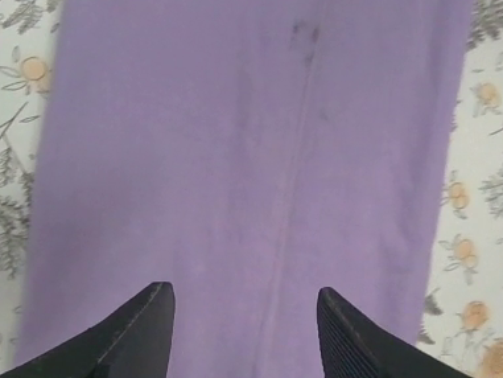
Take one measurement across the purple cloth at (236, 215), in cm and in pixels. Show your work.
Real span ~ 21.8 cm
Endpoints: (37, 182), (429, 247)
Apparent span = sqrt((429 - 37)**2 + (247 - 182)**2) = 397 px
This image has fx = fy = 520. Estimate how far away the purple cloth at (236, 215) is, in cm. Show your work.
Depth = focal length * real span / apparent span = 520 * 21.8 / 397 = 28.6 cm
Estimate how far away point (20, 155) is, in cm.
23.6
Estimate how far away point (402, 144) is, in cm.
29.3
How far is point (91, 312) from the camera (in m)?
0.254
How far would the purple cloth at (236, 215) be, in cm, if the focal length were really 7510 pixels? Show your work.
Depth = focal length * real span / apparent span = 7510 * 21.8 / 397 = 412.4 cm
